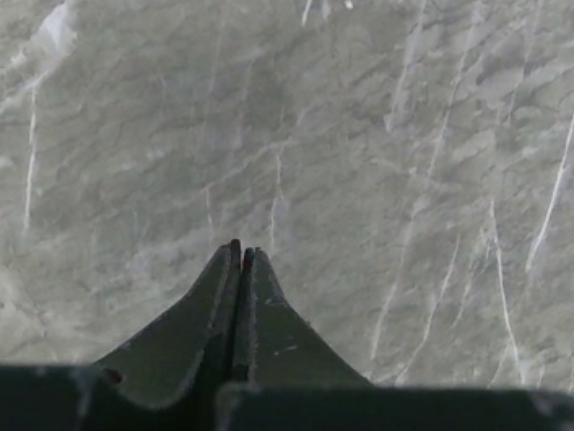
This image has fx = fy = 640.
**Question:** The surface at column 317, row 0 further away than the surface at column 122, row 358? Answer in JSON.
**Answer:** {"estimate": true}

**Question:** How far away does the surface at column 353, row 163 sit from the point where this was shot (inches)? A rough figure will do. Answer in JSON.
**Answer:** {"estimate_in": 12}

**Question:** The surface at column 285, row 126 closer than the surface at column 547, row 85? Answer in JSON.
**Answer:** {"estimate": true}

**Question:** How far into the scene is the surface at column 161, row 309, counting from the camera (inches)? A rough figure will do. Answer in JSON.
**Answer:** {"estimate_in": 11}

